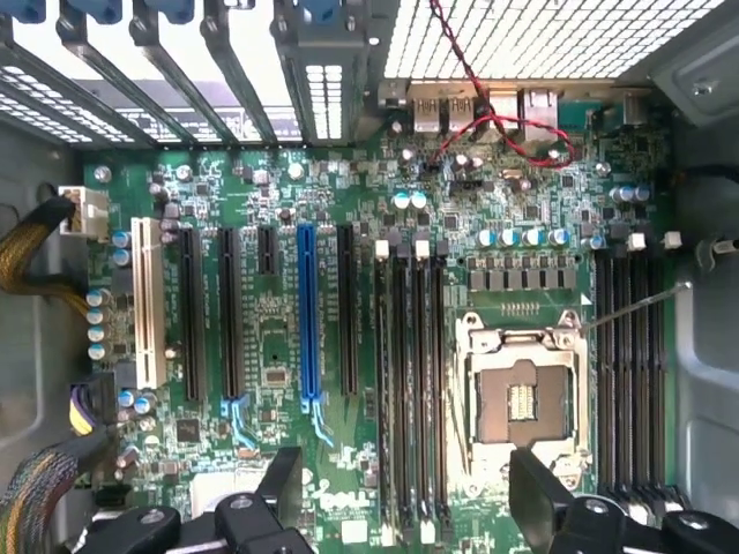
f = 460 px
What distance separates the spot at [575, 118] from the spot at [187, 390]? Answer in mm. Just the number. 251
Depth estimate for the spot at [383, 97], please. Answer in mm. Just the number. 218
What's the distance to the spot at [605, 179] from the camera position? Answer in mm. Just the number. 253
